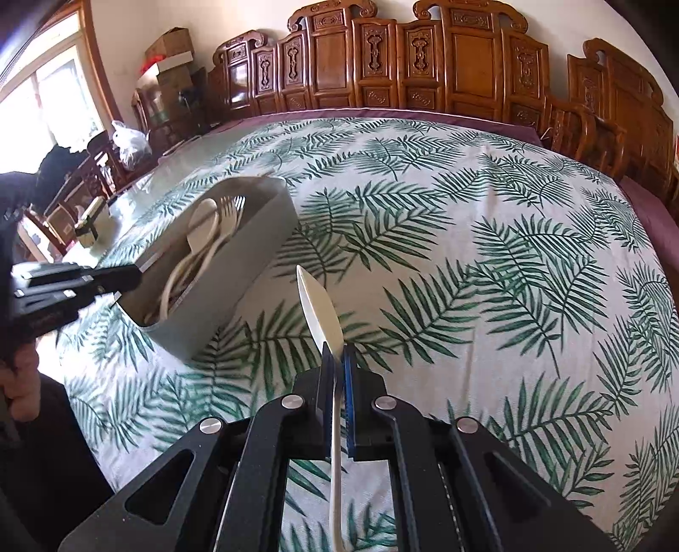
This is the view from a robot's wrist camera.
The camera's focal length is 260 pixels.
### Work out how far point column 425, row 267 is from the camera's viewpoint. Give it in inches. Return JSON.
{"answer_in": 8.9}

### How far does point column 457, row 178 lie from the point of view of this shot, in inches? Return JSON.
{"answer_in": 12.4}

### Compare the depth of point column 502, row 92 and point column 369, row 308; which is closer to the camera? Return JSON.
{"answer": "point column 369, row 308"}

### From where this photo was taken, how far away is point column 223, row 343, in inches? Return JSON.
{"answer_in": 8.1}

